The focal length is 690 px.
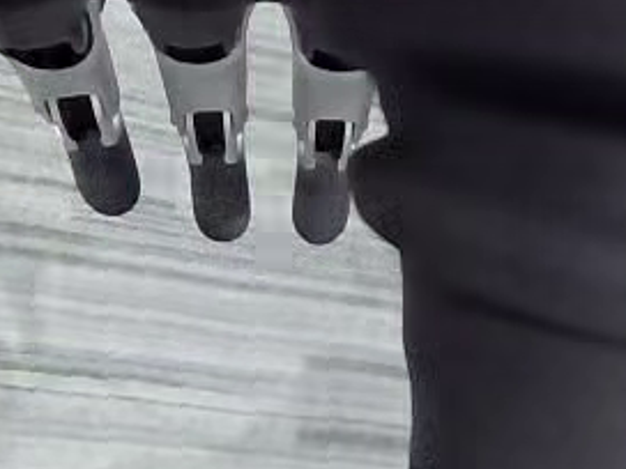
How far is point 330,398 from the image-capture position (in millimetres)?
630

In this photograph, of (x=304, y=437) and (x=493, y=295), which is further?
(x=304, y=437)

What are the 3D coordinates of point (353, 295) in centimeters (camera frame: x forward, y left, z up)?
(67.1, -4.0, -6.0)

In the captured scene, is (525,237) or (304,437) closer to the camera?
(525,237)

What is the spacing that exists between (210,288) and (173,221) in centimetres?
7.2

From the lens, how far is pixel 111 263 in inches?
24.88

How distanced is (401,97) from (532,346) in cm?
2.5

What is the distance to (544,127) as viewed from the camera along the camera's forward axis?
55 millimetres

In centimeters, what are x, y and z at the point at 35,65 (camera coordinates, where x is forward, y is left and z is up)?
(14.1, 5.3, 3.1)

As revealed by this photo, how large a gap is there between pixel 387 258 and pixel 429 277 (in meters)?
0.633

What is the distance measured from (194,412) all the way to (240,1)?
54.4 centimetres

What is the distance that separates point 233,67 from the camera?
158 mm

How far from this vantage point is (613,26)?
0.050 metres

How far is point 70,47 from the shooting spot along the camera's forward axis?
0.136m

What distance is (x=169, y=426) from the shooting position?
59.2cm

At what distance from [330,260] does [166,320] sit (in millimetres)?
166

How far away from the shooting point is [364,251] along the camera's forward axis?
68.9 cm

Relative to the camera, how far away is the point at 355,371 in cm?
64.4

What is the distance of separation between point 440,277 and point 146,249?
604mm

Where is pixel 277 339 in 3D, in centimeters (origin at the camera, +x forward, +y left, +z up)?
(63.9, 3.3, -9.8)

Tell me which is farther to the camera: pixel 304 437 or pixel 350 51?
pixel 304 437
